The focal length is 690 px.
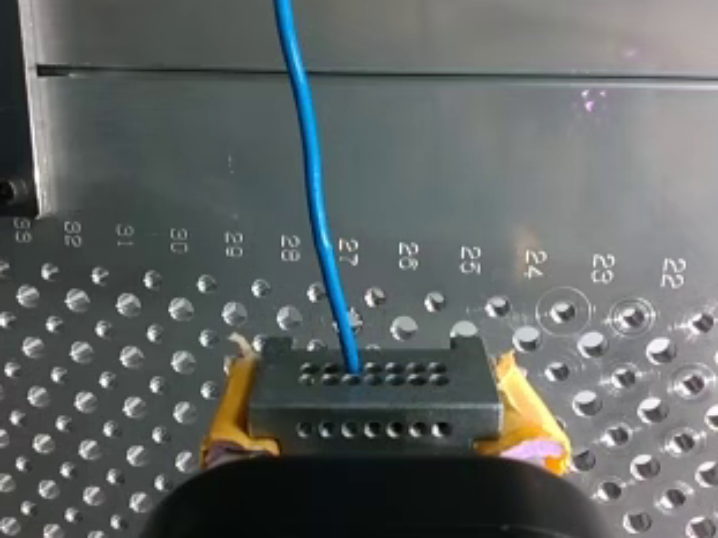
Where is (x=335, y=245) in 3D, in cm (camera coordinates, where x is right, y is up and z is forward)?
(-0.8, 0.8, 22.9)

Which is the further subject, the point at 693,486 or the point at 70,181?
the point at 70,181

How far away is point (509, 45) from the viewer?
0.670 ft

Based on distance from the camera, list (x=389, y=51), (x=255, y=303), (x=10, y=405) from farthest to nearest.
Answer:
(x=10, y=405)
(x=255, y=303)
(x=389, y=51)

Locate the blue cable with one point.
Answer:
(315, 185)

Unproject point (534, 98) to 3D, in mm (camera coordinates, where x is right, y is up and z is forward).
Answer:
(52, 50, 206)

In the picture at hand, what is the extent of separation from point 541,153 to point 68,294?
17.2 centimetres

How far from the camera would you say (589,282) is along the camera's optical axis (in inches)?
8.48

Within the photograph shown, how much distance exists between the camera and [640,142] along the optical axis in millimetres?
203

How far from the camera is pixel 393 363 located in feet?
0.410

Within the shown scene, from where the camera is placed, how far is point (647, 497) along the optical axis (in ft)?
0.743

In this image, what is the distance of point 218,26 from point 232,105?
2.4 centimetres

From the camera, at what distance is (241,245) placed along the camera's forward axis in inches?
9.29

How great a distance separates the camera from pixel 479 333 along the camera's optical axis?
226 millimetres

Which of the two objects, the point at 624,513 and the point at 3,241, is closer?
the point at 624,513

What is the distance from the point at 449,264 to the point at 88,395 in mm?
146

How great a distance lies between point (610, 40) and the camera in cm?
19.8

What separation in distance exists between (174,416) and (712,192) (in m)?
0.195
